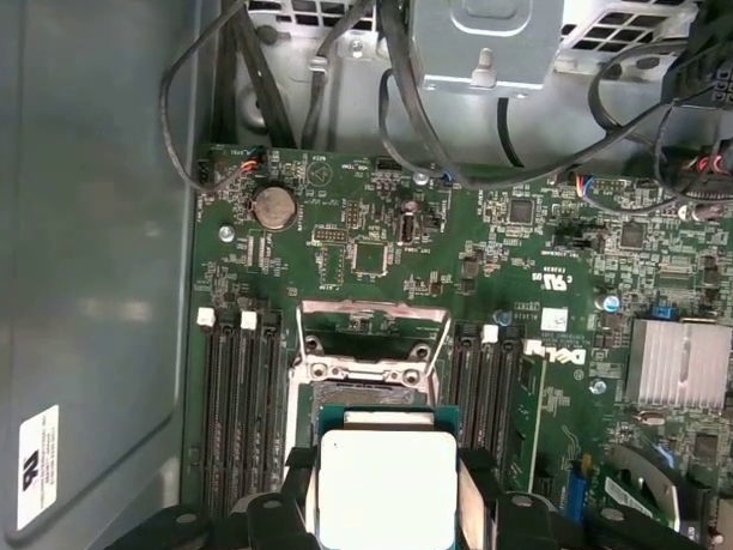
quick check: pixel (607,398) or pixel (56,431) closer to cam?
Pixel (56,431), I think.
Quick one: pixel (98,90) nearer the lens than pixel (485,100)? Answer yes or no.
yes
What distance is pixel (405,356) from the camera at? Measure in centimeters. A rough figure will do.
24 cm or so.
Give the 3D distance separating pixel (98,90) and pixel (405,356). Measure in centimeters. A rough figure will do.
Close to 17 cm.
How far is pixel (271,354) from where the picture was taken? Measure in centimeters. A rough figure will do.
Depth: 24 cm.
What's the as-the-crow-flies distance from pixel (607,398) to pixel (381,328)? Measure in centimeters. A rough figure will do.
About 12 cm apart.
